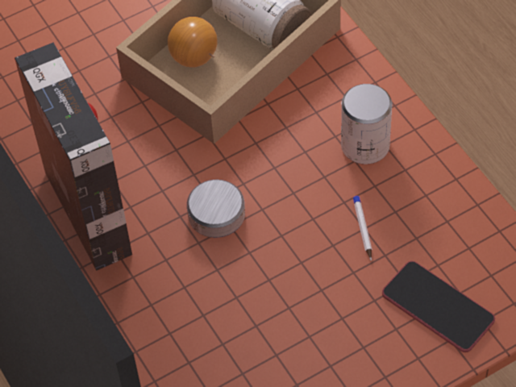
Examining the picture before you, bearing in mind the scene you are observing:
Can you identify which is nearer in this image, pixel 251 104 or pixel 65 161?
pixel 65 161

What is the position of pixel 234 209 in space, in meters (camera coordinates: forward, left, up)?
(2.212, 0.035, -0.023)

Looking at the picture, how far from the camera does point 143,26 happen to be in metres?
2.361

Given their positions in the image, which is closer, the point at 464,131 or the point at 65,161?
the point at 65,161

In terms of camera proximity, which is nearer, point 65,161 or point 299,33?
point 65,161

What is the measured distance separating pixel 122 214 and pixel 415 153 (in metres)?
0.471

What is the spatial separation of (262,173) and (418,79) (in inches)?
45.56

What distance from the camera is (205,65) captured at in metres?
2.405

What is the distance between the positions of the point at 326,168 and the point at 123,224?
13.28 inches

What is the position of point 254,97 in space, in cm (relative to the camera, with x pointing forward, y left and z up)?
(233.9, 0.6, 14.9)

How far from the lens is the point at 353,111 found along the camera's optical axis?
2.210 meters

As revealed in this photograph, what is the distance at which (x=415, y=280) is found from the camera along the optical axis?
2.164 m

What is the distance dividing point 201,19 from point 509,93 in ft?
3.817

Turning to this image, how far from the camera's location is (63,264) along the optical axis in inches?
61.24

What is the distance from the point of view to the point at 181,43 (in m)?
2.346

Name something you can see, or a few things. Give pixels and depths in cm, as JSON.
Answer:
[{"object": "jar", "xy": [264, 18], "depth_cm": 235.5}, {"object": "can", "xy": [215, 208], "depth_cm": 221.4}]

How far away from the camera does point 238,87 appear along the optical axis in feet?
7.502

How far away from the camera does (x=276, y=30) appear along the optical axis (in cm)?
234.9
